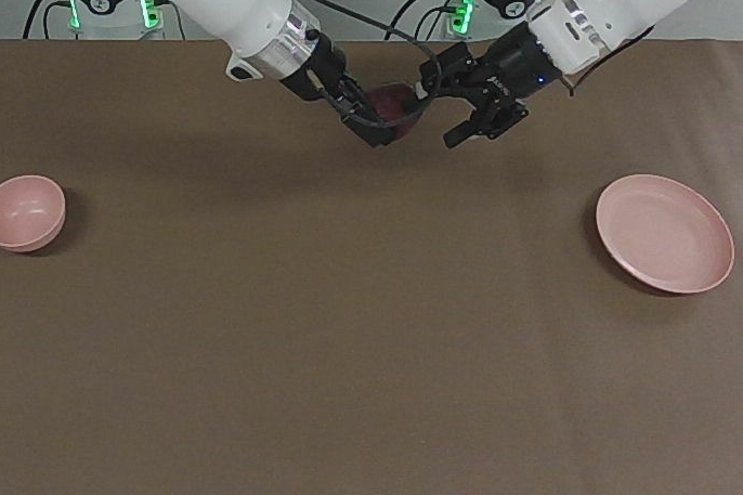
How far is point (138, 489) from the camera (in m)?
0.791
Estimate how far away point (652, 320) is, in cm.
92.2
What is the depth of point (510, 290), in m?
0.948
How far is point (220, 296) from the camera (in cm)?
93.9
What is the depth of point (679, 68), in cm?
120.7
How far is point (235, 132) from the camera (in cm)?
111.1
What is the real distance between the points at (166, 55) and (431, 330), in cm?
67.2
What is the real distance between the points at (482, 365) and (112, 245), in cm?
54.8
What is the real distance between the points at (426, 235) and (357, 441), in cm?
31.7
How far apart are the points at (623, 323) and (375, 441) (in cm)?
38.7
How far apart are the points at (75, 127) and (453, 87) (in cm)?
65.6
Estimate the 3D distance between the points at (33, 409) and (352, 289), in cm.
44.6
